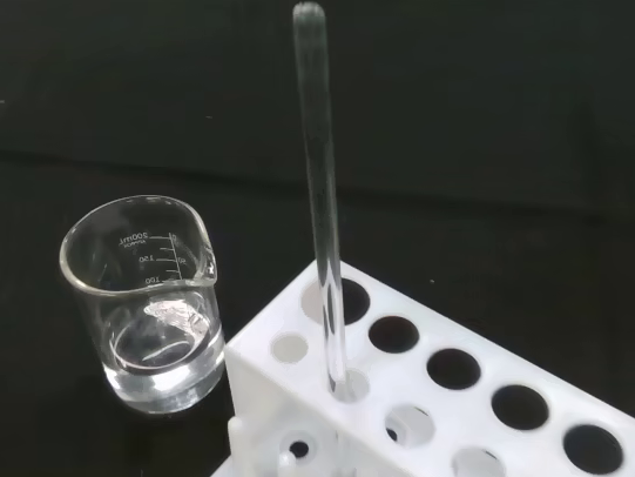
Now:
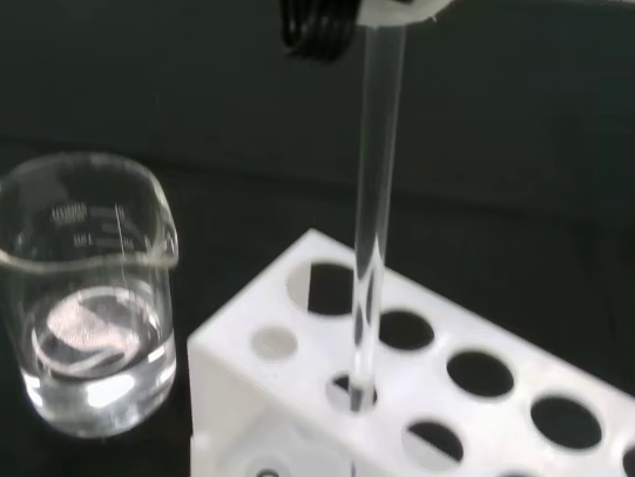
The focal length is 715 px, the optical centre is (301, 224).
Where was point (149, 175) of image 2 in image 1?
[193, 210]
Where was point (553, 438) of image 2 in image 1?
[506, 422]
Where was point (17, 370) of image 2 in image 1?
[99, 364]
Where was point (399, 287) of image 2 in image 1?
[393, 298]
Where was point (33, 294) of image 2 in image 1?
[108, 307]
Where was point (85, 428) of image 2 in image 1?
[154, 407]
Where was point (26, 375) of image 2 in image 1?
[106, 368]
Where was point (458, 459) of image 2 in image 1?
[429, 438]
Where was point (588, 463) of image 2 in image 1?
[533, 440]
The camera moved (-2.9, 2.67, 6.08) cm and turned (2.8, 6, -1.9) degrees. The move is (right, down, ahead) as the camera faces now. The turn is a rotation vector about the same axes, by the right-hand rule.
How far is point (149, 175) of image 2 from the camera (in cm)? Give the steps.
Same point in image 1: (193, 210)
Lens distortion: small
Without the rotation = (193, 210) rotated by (-2.8, -6, 1.9) degrees = (115, 240)
Shift in y = 240 - 175 = 65 px
Pixels from centre = 240 - 224 = 16 px
Depth = (focal length * move down - pixels from centre * move ahead) / shift = (715 * 2.67 - 16 * 6.08) / 65 = (1909.05 - 97.28) / 65 = 1811.77 / 65 = 27.9 cm
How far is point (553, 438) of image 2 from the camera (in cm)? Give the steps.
Same point in image 1: (506, 422)
Lens distortion: small
Without the rotation = (506, 422) rotated by (-2.8, -6, 1.9) degrees = (422, 460)
Shift in x = 422 - 553 = -131 px
Pixels from centre = 422 - 301 = 121 px
Depth = (focal length * move right - pixels from centre * move ahead) / shift = (715 * (-2.9) - 121 * 6.08) / (-131) = (-2073.5 - 735.68) / (-131) = -2809.18 / (-131) = 21.4 cm
